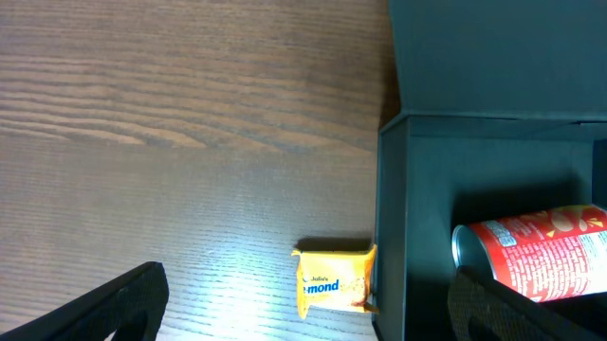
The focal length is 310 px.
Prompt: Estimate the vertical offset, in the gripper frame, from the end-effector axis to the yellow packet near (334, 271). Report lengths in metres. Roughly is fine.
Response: down by 0.12

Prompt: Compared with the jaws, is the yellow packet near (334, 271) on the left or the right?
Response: right

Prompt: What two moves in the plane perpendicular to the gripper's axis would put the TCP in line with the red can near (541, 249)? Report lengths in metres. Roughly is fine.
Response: right by 0.17; down by 0.07

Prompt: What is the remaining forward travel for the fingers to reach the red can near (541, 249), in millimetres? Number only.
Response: 99

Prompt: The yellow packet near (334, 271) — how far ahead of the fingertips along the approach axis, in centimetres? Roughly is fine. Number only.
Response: 13

